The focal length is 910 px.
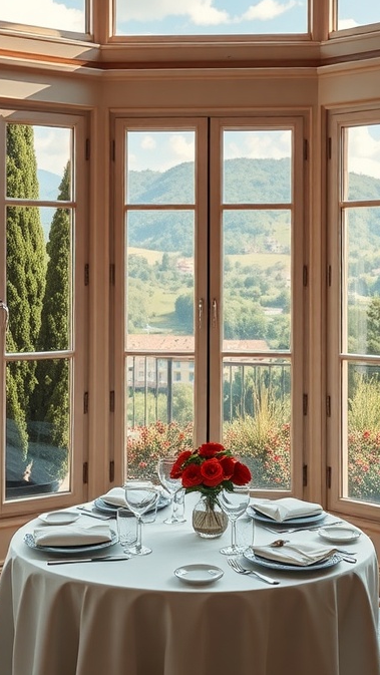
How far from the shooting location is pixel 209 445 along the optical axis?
276 cm

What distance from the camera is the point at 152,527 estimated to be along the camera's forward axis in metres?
2.98

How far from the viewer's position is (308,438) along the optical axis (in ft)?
15.2

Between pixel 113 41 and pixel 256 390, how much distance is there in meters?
1.94

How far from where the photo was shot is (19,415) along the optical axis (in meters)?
4.57

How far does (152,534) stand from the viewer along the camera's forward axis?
2.89 m

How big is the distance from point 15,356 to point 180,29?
1.88 metres

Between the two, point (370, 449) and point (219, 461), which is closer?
point (219, 461)

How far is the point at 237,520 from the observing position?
2.72 meters

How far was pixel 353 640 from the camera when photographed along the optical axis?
253cm

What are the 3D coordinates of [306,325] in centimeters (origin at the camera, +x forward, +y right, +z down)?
(461, 59, -6)

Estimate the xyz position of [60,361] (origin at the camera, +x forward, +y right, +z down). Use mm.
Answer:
(4667, -664, 123)

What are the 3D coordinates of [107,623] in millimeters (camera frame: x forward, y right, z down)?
(2353, -212, 735)

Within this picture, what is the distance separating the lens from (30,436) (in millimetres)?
4610

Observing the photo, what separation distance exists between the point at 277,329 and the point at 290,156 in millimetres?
879

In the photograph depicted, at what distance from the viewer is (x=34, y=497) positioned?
4.62 meters

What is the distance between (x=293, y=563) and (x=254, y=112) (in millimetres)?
2704

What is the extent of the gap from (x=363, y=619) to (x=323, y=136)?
2.70 metres

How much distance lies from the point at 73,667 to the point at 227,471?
0.69 meters

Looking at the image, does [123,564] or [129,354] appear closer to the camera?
[123,564]

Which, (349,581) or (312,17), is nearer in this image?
(349,581)
